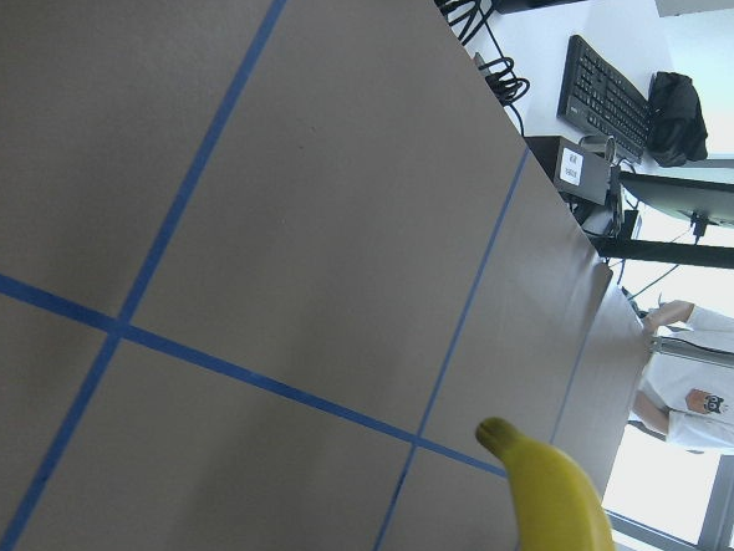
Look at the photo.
Work out whether point (210, 280) or point (112, 198) is the more distant one. Format: JSON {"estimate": "point (210, 280)"}
Work out whether point (622, 348) or point (29, 148) is the more distant one. Format: JSON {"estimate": "point (622, 348)"}
Work out whether point (674, 418) or point (595, 331) is the more distant one. Format: JSON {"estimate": "point (674, 418)"}
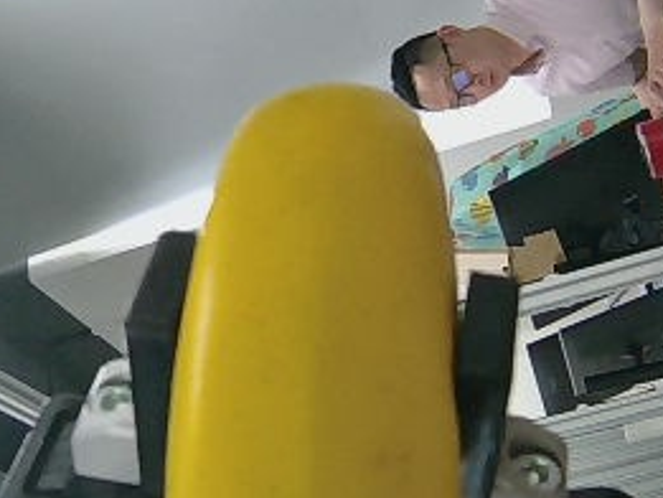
Work out whether point (328, 311) or point (524, 214) is the more distant one. Format: JSON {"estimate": "point (524, 214)"}
